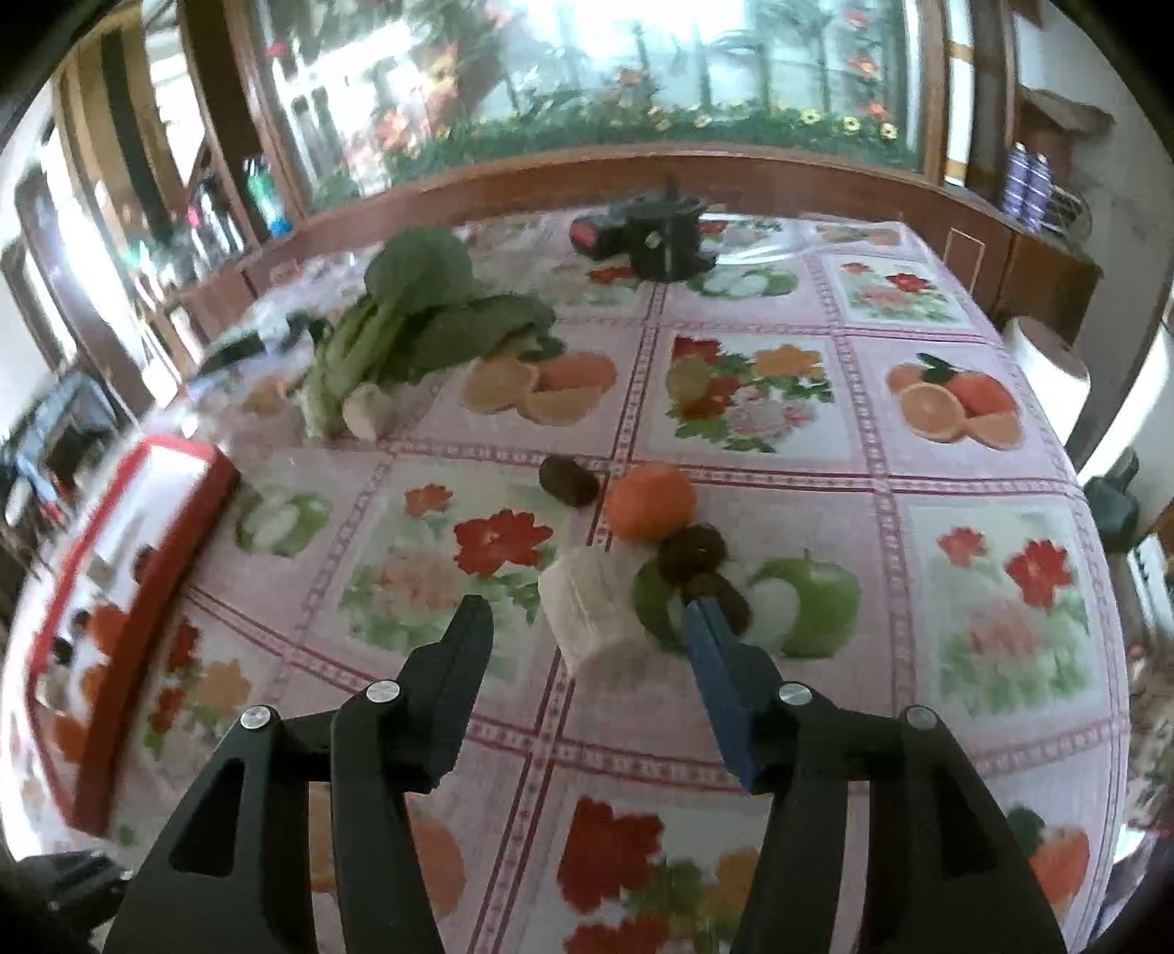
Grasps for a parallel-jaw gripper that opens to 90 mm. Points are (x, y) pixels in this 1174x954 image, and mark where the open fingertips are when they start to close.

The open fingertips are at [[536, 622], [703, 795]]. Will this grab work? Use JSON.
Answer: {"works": false, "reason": "finger_hits_object"}

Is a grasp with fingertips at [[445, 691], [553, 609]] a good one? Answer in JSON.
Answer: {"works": false, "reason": "finger_hits_object"}

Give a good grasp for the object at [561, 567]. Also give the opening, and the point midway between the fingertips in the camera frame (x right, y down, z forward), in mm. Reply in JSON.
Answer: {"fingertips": [[524, 643], [647, 592]], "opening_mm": 46, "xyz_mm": [1, 44, 151]}

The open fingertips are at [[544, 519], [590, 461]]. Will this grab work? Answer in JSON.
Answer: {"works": true}

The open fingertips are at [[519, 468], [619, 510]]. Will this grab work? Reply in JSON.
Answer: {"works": false, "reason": "blocked"}

